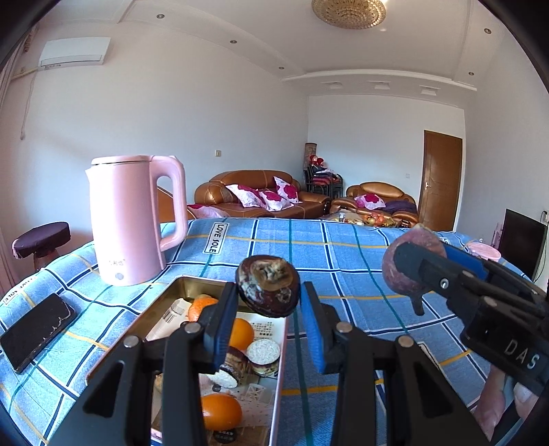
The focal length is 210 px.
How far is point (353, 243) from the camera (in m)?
0.44
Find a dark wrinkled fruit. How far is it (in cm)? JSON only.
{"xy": [267, 282], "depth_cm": 11.2}
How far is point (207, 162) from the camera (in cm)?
256.5
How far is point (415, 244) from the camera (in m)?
0.10
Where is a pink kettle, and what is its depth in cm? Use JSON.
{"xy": [130, 248], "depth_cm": 28.9}
